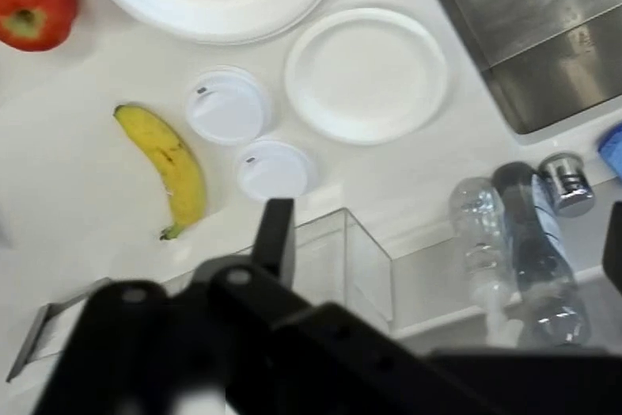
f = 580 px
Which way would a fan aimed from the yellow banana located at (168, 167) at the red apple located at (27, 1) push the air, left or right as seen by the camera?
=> left
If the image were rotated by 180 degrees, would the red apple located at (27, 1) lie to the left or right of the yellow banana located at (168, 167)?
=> right
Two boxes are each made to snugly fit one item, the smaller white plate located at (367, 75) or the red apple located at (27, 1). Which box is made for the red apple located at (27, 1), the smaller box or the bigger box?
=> the smaller box
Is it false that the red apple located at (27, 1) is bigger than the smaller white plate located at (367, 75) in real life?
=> yes
